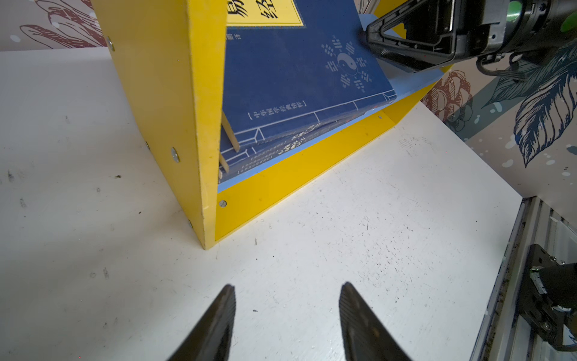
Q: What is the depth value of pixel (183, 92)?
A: 8 centimetres
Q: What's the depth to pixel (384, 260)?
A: 32 centimetres
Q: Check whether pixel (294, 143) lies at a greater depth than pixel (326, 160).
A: no
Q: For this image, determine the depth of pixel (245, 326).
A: 22 centimetres
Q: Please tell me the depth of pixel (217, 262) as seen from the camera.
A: 25 centimetres
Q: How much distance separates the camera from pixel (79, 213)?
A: 23 centimetres
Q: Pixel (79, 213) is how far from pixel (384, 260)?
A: 41 centimetres
